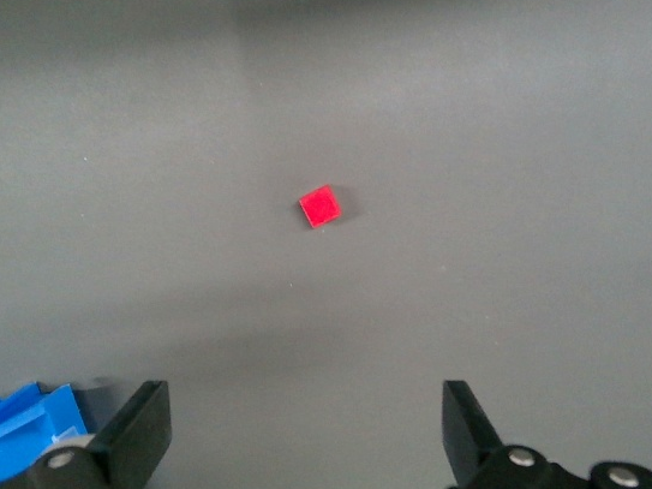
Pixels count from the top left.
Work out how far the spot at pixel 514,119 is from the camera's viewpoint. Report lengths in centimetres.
53.2 centimetres
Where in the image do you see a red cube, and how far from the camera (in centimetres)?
321,206, 55.1 centimetres
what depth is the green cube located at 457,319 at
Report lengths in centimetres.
I don't see the green cube anywhere in the frame.
